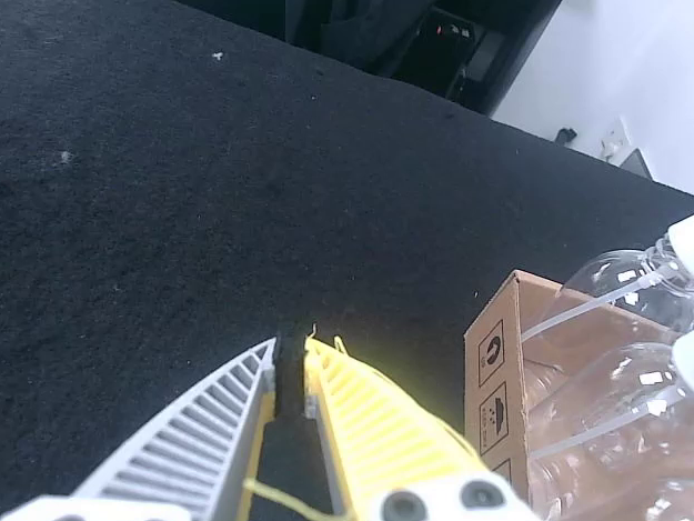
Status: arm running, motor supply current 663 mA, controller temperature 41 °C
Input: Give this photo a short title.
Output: Gripper beside a box of bottles
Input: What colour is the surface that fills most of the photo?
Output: The surface is black.
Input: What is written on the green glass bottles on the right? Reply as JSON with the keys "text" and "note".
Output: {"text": null, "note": "The bottles on the right are clear, not green, and no writing can be seen on them."}
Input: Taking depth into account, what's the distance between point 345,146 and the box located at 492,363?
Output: roughly 193 mm
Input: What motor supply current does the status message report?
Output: The reported motor supply current is 663 mA.
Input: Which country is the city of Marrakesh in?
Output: Marrakesh is in Morocco.
